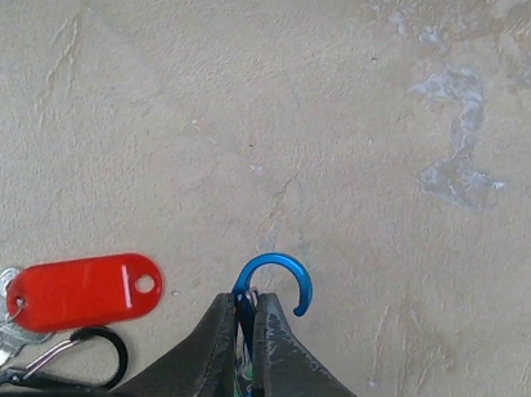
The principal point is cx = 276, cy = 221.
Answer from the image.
Query: quick one: x, y, z of the silver key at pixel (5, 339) from the camera in inches? axes x right, y forward, z up.
Result: -3.5, 6.3, -1.5
Query: Report x, y, z in inches for the red tag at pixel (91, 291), relative to the camera, with axes x right, y forward, z up.
Result: -2.4, 6.5, -0.9
